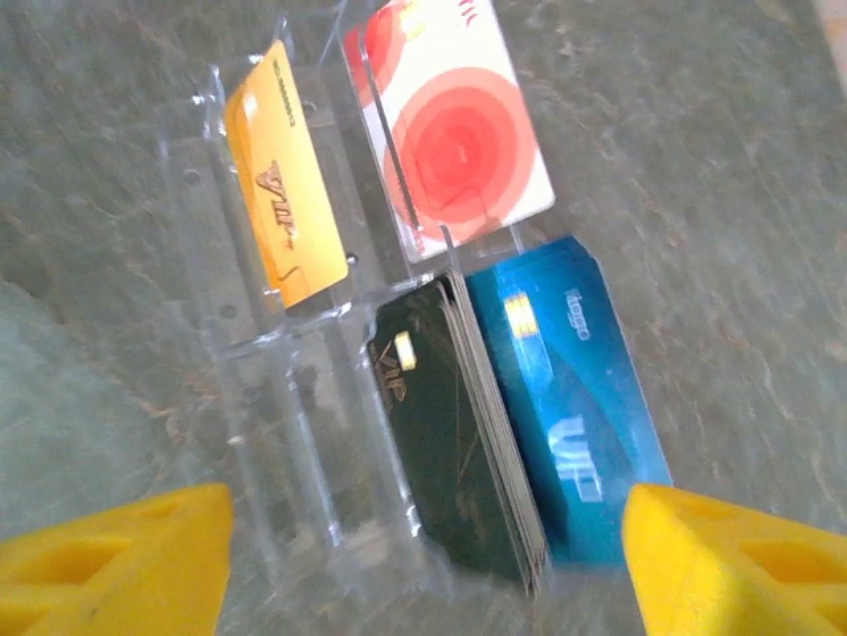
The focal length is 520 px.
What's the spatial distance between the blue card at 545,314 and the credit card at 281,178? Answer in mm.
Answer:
Straight line: 107 mm.
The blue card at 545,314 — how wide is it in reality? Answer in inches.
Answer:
1.5 in wide.
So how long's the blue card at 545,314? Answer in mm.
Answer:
85 mm or so.
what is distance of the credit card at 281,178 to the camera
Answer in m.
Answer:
Its depth is about 0.185 m.
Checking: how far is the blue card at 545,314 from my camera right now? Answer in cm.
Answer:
The depth is 14.4 cm.
